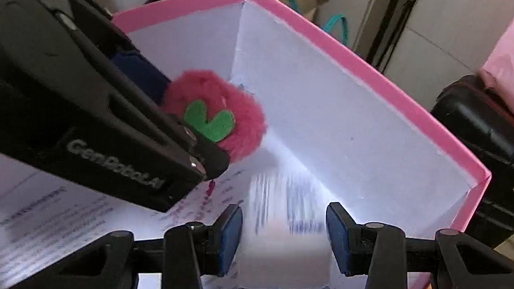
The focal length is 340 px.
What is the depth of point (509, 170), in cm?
59.7
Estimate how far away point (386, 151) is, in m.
0.200
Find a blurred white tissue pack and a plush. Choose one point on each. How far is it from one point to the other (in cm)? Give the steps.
Blurred white tissue pack: pixel (283, 257), depth ≈ 12.4 cm
Plush: pixel (238, 120), depth ≈ 16.6 cm
Gap in the image plane ≈ 5.8 cm
Depth gap = 16.6 - 12.4 = 4.2 cm
Total distance = sqrt(gap in the image plane^2 + depth gap^2) = sqrt(5.8^2 + 4.2^2) = 7.2 cm
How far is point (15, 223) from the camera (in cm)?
17.8
